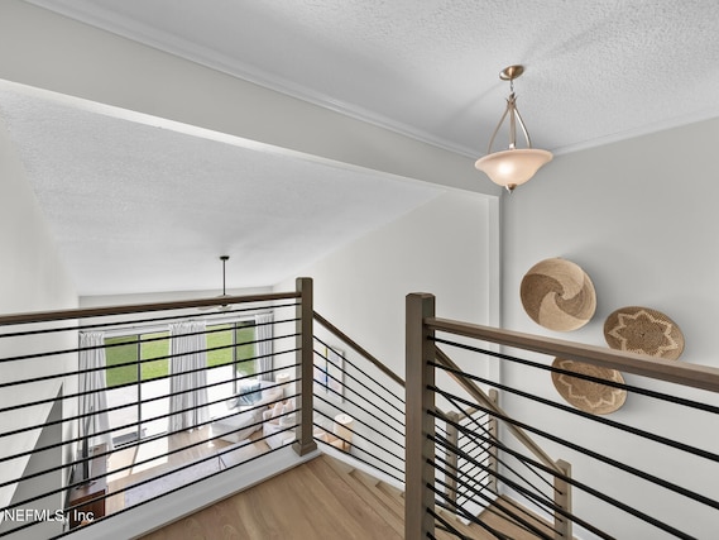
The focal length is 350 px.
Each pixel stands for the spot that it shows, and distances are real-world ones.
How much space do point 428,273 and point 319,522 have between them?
8.70 feet

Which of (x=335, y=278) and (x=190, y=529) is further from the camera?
(x=335, y=278)

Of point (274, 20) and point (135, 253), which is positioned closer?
point (274, 20)

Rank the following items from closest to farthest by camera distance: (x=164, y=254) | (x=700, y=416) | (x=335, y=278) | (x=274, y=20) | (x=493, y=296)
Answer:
1. (x=274, y=20)
2. (x=700, y=416)
3. (x=493, y=296)
4. (x=164, y=254)
5. (x=335, y=278)

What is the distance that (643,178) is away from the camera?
94.8 inches

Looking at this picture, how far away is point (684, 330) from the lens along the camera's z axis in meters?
2.24

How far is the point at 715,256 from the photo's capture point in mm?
2136

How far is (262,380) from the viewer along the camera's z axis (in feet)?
22.8

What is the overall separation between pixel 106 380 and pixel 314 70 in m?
6.64

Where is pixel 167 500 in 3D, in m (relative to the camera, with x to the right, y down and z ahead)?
(-0.92, 1.10, 1.67)

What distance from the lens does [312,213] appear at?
3.53m

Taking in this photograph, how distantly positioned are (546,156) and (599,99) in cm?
79

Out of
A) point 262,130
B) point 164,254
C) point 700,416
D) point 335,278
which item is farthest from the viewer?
point 335,278

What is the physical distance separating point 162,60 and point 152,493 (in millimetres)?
5263

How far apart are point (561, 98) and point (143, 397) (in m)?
7.51

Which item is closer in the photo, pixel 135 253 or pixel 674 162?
pixel 674 162

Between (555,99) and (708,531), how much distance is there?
9.15 feet

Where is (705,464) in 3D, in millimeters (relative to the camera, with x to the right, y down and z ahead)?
(2114, 1189, 2173)

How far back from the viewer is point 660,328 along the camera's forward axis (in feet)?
7.44

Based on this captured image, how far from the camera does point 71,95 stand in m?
1.33

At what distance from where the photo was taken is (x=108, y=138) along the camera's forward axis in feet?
6.37

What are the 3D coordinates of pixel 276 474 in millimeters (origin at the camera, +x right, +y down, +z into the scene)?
(-452, 1107, 1890)

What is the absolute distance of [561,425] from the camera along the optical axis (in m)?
2.80
